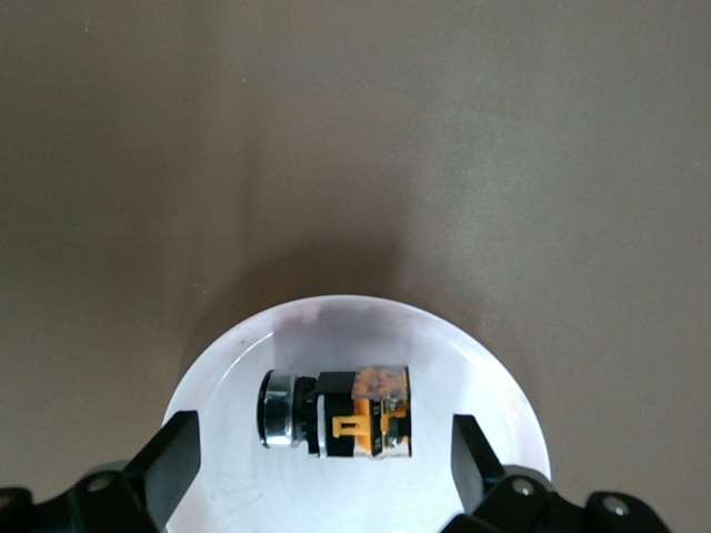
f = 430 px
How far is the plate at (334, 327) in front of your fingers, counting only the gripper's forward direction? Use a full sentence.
The fingertips would come level with the plate at (334, 327) after a forward move of 4.0 cm.
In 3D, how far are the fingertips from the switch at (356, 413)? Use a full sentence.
The switch at (356, 413) is located 2.1 cm from the end effector's fingertips.
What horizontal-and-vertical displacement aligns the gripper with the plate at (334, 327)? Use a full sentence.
In its own frame, the gripper should go toward the plate at (334, 327) by 0.0 cm right and 2.8 cm up.
